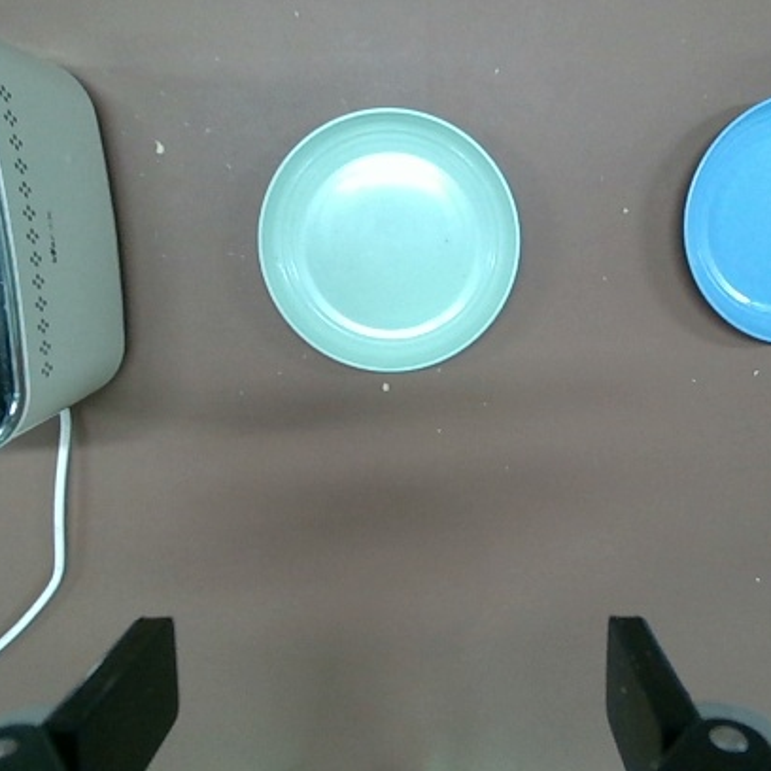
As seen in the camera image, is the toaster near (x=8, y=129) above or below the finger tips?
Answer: In the camera image, the toaster near (x=8, y=129) is above the finger tips.
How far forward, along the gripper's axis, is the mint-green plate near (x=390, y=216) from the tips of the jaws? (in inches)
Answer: The approach depth from the fingertips to the mint-green plate near (x=390, y=216) is about 16.5 inches.
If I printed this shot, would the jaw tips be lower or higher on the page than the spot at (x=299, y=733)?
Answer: In the shot, the jaw tips appear higher than the spot at (x=299, y=733).
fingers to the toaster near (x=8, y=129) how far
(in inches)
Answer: Straight-line range from the fingertips to the toaster near (x=8, y=129): 15.2 inches.
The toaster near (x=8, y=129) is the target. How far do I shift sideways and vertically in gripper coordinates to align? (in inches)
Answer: The in-plane displacement from the gripper axis to the toaster near (x=8, y=129) amounts to 9.2 inches left and 6.6 inches up.
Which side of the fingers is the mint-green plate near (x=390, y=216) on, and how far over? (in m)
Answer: The horizontal offset in the image from the tool tip to the mint-green plate near (x=390, y=216) is 0.030 metres left.
